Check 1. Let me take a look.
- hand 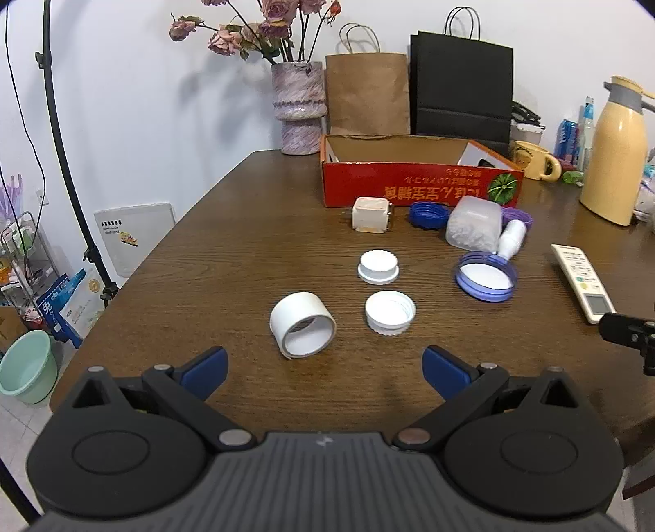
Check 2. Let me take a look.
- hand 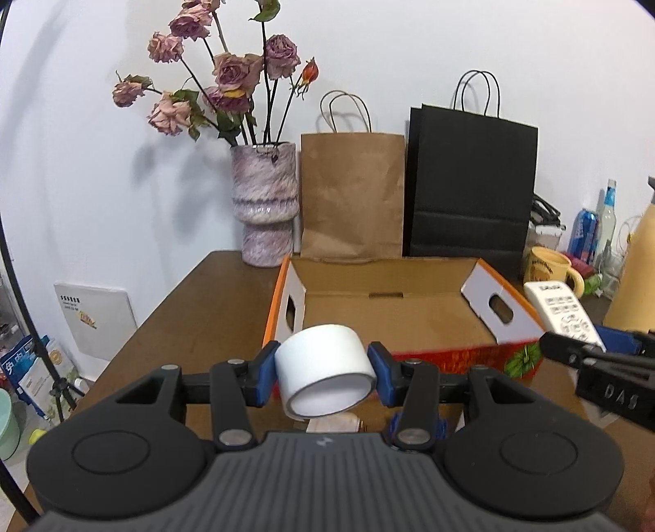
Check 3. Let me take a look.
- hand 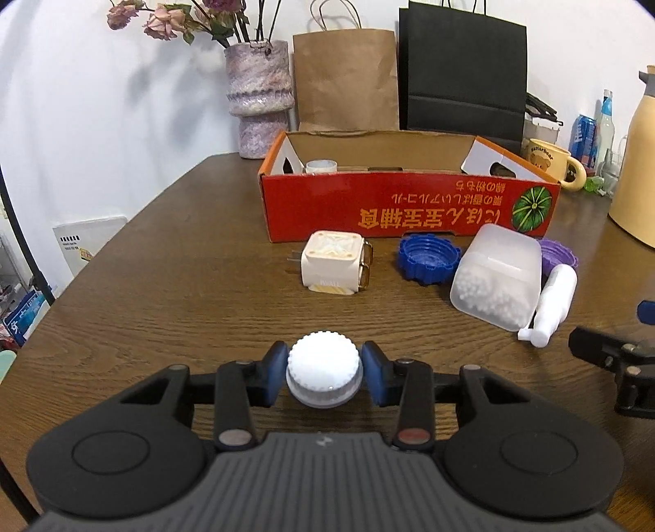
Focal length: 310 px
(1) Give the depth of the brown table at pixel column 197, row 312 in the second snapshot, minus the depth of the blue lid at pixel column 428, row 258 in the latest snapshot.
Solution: 0.213 meters.
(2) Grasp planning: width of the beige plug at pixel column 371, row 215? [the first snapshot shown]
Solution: ~0.046 meters.
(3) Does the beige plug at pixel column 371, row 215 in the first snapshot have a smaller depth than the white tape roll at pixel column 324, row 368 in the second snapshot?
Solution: No.
